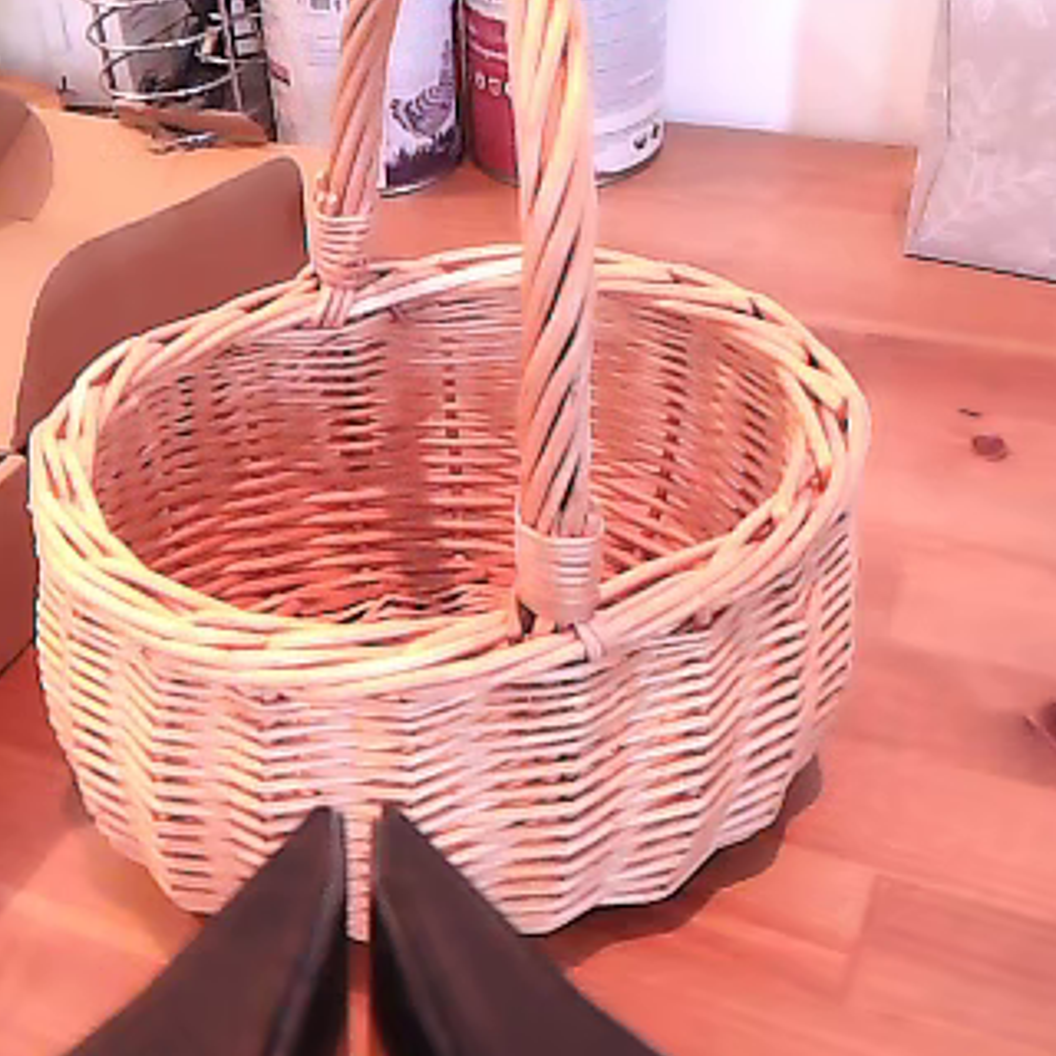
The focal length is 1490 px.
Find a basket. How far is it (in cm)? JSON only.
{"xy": [466, 539], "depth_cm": 49.4}
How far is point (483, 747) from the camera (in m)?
0.332
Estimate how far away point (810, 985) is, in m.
0.375
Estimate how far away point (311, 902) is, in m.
0.109
